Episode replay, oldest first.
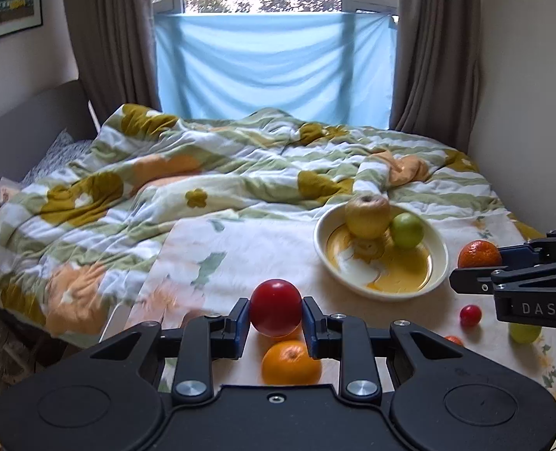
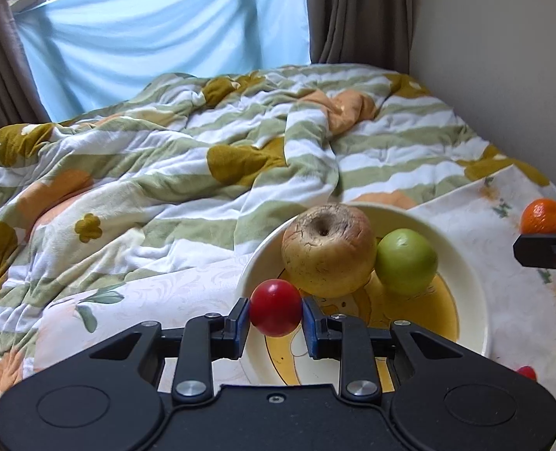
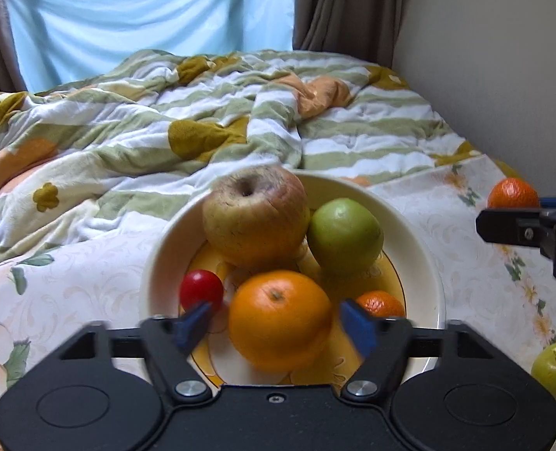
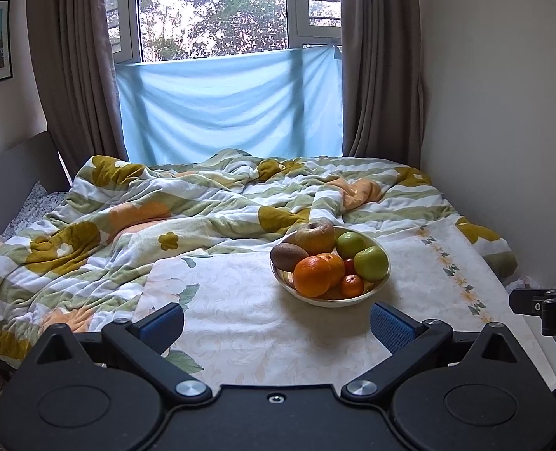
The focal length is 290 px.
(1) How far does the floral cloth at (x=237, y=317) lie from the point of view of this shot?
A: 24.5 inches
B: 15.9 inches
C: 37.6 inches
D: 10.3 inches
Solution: B
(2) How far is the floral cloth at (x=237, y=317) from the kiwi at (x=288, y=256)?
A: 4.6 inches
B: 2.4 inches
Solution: A
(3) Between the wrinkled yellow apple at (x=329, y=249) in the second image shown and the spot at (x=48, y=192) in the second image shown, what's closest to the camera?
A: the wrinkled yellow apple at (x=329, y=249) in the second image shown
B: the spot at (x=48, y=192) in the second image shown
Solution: A
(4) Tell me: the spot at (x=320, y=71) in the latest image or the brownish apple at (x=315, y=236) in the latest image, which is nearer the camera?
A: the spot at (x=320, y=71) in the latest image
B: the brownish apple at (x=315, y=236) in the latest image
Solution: B
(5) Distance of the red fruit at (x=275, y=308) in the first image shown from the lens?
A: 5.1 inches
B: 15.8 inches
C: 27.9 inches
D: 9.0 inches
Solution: A
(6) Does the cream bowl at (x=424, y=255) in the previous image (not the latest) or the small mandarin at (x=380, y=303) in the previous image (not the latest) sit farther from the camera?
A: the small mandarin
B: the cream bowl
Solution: B
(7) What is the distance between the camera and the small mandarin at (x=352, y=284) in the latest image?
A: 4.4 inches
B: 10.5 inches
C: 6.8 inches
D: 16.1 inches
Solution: D
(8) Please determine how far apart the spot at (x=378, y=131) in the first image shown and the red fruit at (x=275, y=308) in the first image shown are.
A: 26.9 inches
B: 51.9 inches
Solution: B
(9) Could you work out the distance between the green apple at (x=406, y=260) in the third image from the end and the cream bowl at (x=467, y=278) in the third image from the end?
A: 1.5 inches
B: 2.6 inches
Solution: B
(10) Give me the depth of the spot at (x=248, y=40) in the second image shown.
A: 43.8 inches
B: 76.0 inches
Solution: A
